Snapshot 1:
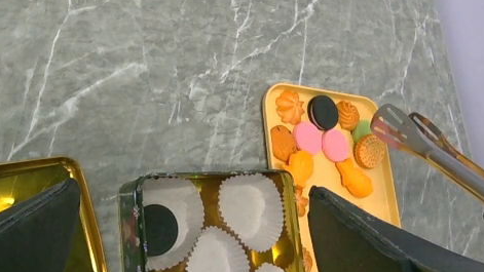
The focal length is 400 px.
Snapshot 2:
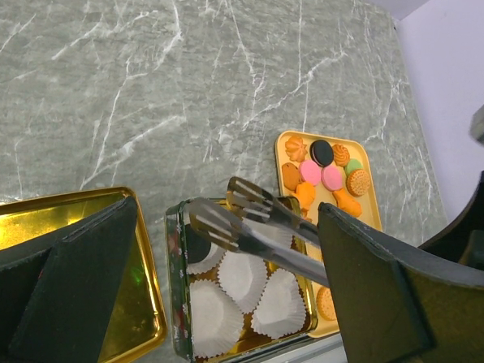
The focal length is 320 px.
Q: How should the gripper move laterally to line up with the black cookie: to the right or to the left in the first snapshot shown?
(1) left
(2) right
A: (1)
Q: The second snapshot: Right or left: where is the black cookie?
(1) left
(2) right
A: (2)
